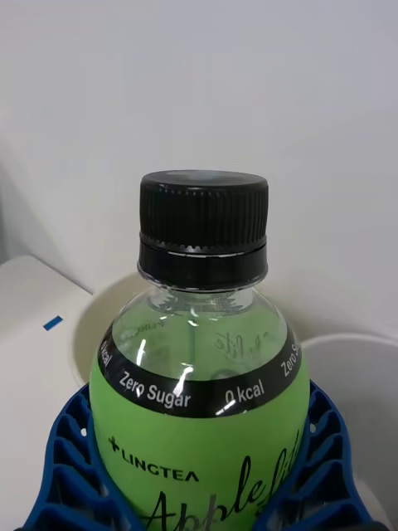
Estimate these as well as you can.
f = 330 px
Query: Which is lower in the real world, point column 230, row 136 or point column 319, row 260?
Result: Point column 319, row 260.
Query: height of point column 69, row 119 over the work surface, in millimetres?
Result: 370mm.
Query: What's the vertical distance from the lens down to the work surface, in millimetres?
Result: 487mm.
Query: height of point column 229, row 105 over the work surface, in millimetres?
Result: 416mm.
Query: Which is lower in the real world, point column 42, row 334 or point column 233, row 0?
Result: Point column 42, row 334.
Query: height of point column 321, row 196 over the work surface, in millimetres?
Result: 357mm.
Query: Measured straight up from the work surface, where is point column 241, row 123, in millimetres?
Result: 402mm.
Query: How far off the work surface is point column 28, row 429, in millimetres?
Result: 0mm.
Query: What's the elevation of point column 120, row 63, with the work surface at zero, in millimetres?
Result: 440mm.
